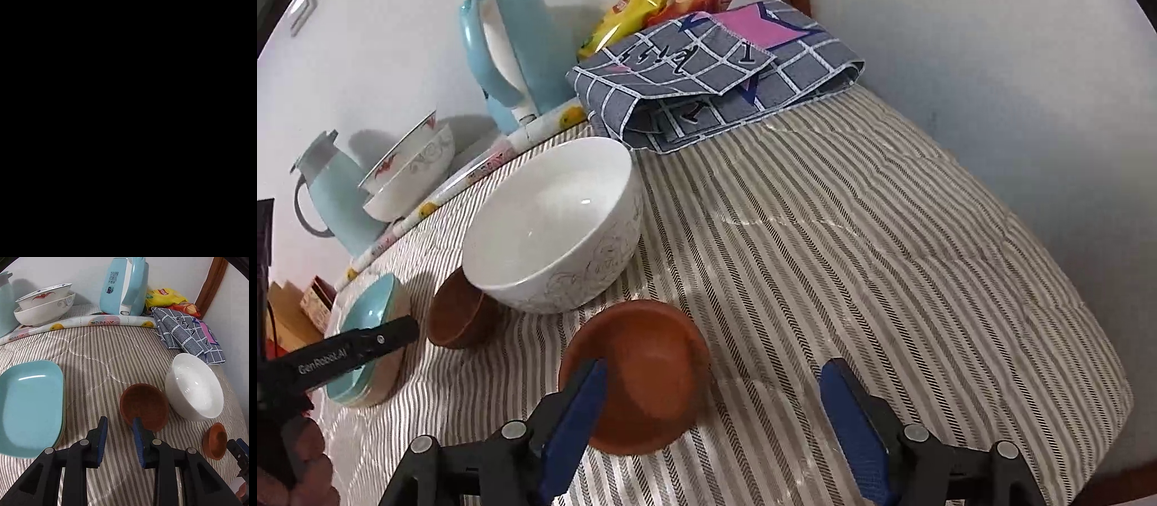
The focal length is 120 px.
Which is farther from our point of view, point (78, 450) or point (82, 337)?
point (82, 337)

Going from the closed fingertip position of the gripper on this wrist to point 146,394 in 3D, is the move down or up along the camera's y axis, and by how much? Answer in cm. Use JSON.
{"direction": "up", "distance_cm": 2.5}

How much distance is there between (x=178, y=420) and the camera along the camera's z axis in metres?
0.180

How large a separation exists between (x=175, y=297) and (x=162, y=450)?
47.6 centimetres

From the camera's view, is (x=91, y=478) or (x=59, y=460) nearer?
(x=59, y=460)

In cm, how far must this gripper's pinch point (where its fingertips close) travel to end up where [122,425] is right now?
3.8

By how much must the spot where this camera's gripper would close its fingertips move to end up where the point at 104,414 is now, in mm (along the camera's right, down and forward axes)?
(-24, 4, 37)

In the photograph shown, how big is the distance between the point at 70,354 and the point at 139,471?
0.234 m

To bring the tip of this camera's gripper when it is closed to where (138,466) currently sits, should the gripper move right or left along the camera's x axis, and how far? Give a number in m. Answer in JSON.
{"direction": "right", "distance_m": 0.025}

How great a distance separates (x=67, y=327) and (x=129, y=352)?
0.568 ft

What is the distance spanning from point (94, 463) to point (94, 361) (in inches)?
7.22

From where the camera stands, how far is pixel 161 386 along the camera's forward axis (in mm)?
214

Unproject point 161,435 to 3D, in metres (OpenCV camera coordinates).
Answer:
(0.059, 0.082, 0.162)

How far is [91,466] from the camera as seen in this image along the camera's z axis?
5.9 cm

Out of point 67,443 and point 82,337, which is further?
point 82,337

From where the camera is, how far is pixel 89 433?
0.086 meters

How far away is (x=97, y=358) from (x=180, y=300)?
387 millimetres

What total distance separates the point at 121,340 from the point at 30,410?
0.766 ft

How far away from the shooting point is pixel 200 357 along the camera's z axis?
0.296m

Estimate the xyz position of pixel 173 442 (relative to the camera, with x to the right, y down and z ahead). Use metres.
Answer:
(0.081, 0.096, 0.158)

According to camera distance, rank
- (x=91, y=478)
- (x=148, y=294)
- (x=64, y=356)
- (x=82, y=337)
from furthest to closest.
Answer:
(x=148, y=294), (x=82, y=337), (x=64, y=356), (x=91, y=478)

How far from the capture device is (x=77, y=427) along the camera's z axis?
145 mm

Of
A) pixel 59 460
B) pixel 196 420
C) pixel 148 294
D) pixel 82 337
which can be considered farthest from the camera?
pixel 148 294

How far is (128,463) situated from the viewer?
13.1 cm

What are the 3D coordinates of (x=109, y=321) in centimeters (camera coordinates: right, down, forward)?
(-3.8, -15.6, 27.2)

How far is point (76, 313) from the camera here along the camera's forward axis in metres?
0.313

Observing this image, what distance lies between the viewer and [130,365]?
0.741ft
